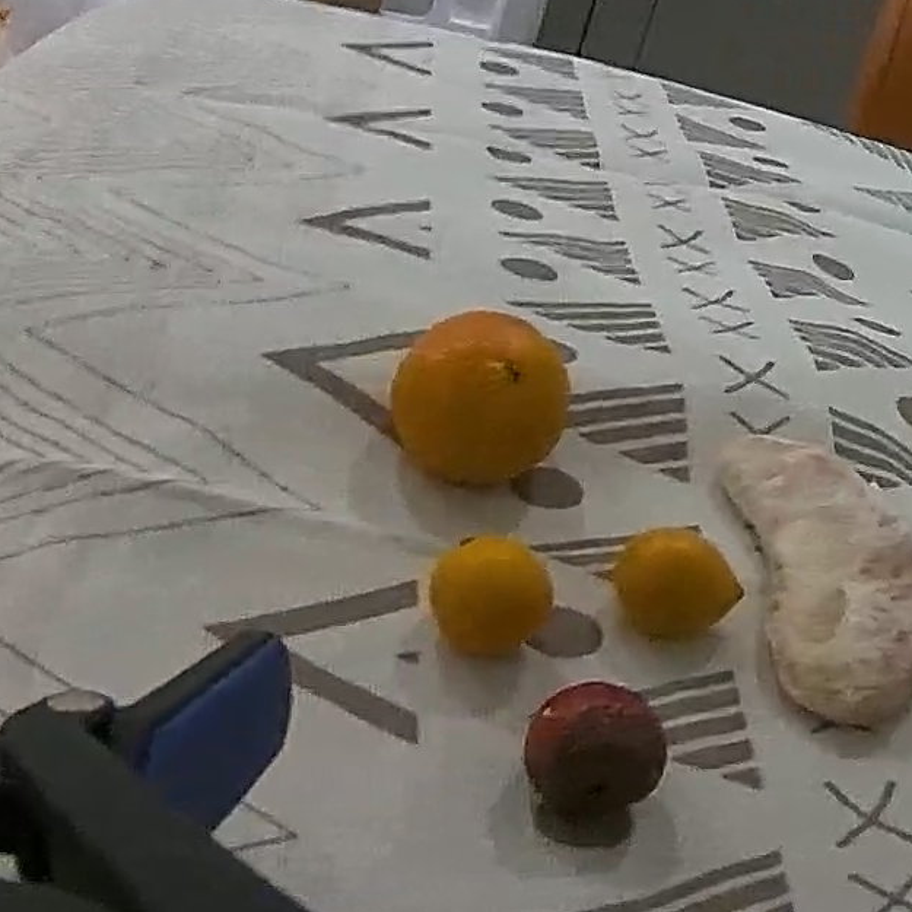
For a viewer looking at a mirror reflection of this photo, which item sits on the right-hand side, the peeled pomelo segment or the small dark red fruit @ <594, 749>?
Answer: The small dark red fruit.
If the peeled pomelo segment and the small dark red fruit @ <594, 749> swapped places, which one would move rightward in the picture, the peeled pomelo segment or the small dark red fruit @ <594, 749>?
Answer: The small dark red fruit.
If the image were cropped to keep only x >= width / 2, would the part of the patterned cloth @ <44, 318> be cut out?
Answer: Yes.
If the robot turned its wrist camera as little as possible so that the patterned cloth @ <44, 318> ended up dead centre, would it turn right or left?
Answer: Left.
